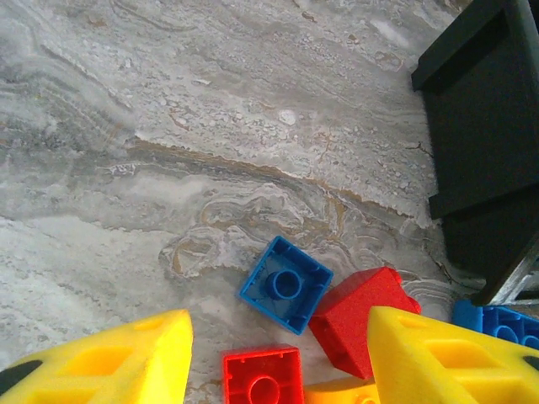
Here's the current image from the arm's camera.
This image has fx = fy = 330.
* **vertical end effector jog to the small red brick at (263,377) in wrist frame:** 4.9 cm down
* **the small red brick at (263,377) offset from the gripper tips along pointing direction:** 2.0 cm
* **gripper approach offset of the square blue brick at (285,284):** 5.4 cm
* **forward distance from the gripper tips along the tool axis to the tilted red brick at (358,318):** 3.7 cm
* **L/R of the tilted red brick at (358,318) w.r.t. gripper:** right
* **lateral move to align with the square blue brick at (285,284):** 0.3 cm right
